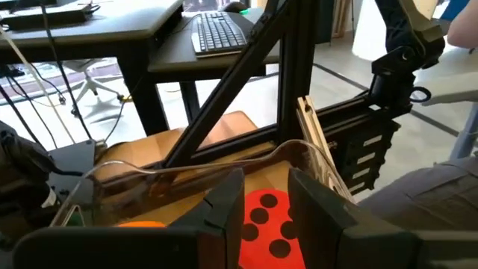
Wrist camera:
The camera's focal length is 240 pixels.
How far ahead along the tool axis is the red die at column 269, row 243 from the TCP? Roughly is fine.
6 centimeters from the fingertips.

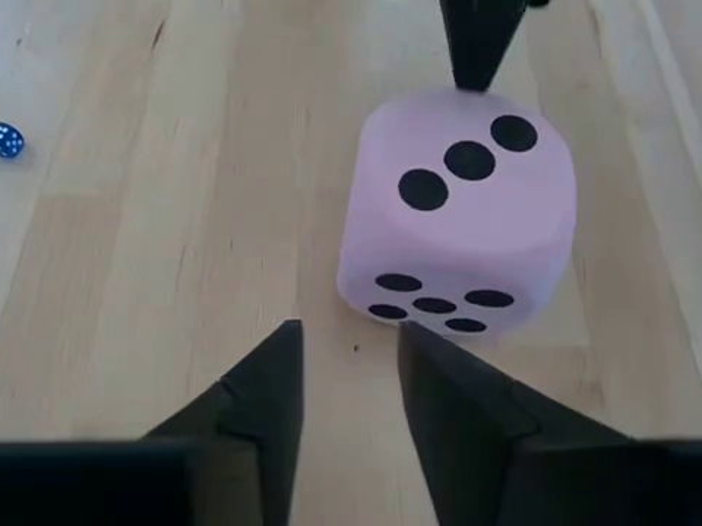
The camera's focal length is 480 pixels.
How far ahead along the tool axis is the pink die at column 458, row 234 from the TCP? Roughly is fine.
5 centimeters from the fingertips.

